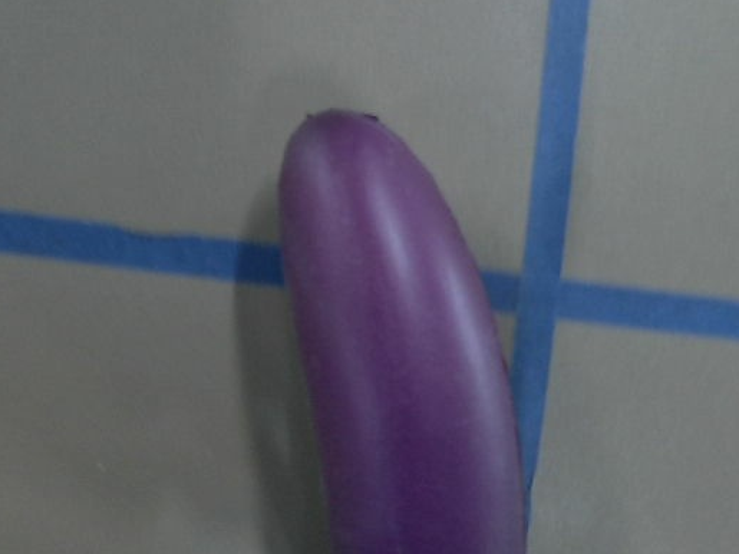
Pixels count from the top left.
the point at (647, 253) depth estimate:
0.172 meters
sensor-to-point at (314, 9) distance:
0.165 meters
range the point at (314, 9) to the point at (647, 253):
0.105 meters
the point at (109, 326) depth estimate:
0.168 meters
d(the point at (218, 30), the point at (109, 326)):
0.079 meters
